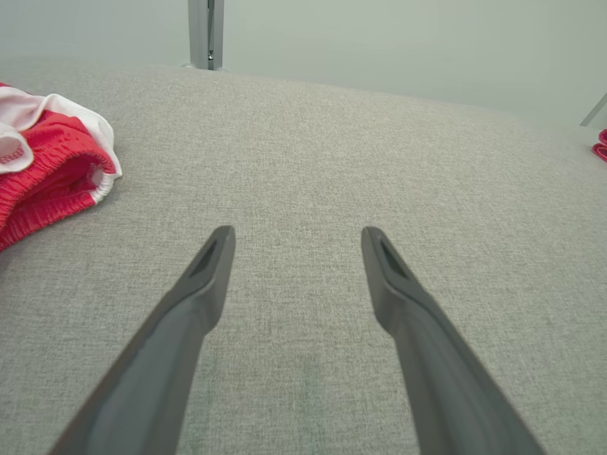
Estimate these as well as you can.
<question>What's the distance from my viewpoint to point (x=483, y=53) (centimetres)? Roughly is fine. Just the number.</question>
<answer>67</answer>
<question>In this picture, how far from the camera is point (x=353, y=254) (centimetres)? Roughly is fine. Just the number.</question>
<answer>19</answer>
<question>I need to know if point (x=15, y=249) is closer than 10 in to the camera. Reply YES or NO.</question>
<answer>YES</answer>
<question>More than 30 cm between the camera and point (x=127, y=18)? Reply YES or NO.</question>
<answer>YES</answer>
